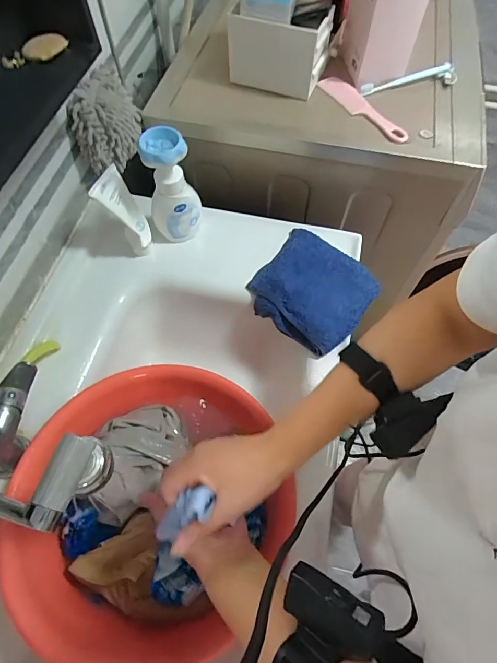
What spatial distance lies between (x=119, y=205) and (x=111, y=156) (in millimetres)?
108

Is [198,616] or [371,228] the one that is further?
[371,228]

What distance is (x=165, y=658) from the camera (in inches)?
16.27

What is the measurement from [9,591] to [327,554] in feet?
3.883

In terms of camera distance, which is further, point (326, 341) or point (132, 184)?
point (132, 184)

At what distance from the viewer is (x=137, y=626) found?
458 mm

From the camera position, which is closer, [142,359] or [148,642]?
[148,642]

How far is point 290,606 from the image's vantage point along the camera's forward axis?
0.302 m

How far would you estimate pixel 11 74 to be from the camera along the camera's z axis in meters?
0.451

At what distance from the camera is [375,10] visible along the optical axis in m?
0.619

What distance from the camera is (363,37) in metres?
0.669

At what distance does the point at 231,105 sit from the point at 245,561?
2.430 ft

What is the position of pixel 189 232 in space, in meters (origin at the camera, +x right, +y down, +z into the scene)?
(-0.107, -0.178, 0.693)

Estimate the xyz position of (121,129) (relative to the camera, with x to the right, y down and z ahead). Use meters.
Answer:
(-0.209, -0.334, 0.636)

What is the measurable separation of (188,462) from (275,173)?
1.905 feet

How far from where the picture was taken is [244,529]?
0.385 m

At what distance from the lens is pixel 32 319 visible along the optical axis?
0.637 metres

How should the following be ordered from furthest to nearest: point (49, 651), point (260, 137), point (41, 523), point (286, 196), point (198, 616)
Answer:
point (286, 196) > point (260, 137) > point (198, 616) > point (49, 651) > point (41, 523)

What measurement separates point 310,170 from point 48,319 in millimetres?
539

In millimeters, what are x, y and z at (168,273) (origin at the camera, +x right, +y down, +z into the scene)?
(-163, -118, 786)

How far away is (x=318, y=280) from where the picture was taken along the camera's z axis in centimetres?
64.8

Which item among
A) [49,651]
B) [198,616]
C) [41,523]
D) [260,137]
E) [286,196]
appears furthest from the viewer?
[286,196]

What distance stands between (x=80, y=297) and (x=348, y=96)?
617 millimetres
